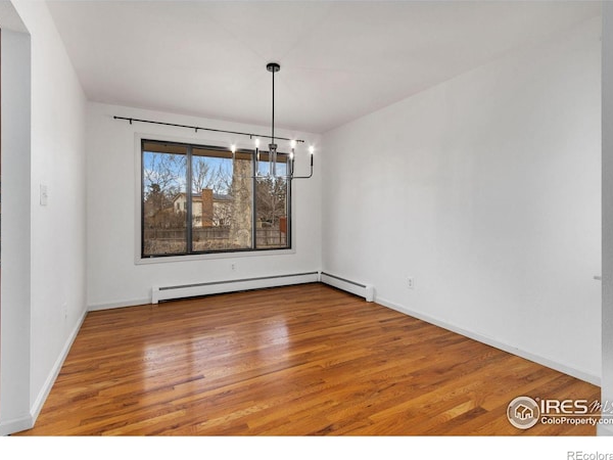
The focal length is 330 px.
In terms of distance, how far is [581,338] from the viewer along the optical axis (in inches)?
93.1

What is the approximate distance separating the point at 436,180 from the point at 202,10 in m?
2.61

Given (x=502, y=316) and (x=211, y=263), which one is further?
(x=211, y=263)

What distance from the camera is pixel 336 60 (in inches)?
114

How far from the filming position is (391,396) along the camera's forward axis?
211cm

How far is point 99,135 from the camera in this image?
4.00 meters

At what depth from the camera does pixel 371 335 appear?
3180 mm

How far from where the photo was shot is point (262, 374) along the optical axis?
2.40 meters

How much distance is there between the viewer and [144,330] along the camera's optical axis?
330 centimetres

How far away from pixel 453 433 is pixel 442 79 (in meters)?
3.08

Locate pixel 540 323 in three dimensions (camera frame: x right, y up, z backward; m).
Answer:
(1.87, -0.75, -2.60)

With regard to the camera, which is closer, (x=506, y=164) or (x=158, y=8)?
(x=158, y=8)

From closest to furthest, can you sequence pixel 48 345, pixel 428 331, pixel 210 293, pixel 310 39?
pixel 48 345 < pixel 310 39 < pixel 428 331 < pixel 210 293

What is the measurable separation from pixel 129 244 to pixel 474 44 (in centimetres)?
432

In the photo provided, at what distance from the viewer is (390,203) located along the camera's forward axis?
13.4 ft

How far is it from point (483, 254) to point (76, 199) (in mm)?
3935

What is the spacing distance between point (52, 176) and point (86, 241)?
1.95m

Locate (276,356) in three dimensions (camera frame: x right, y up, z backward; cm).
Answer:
(-25, -105, -271)

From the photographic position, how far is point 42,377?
202cm

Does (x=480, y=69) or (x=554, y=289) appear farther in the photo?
(x=480, y=69)

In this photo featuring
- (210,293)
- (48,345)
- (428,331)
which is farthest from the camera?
(210,293)

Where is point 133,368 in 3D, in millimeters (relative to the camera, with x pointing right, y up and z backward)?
(-1324, -1059, -2482)

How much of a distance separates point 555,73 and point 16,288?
3821 millimetres
